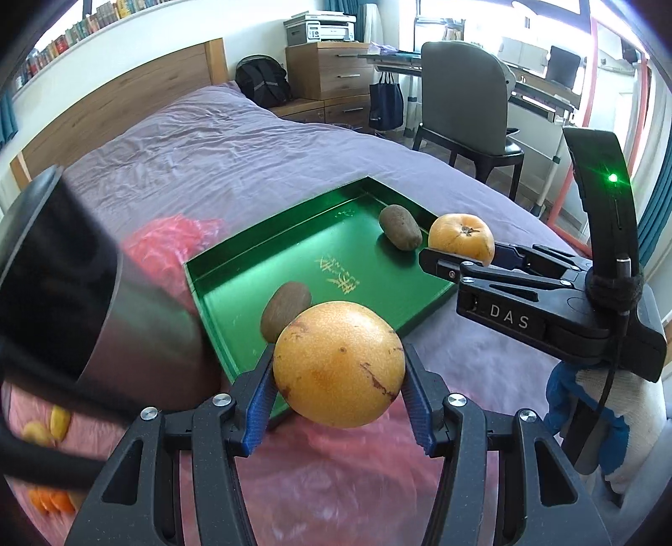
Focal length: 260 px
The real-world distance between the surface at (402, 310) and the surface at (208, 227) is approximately 28 centimetres.
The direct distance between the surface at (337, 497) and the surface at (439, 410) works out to 14 centimetres.
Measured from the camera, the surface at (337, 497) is 14 centimetres away.
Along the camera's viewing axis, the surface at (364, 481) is 15 centimetres out.
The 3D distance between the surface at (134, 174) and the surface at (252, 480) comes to 89 centimetres.
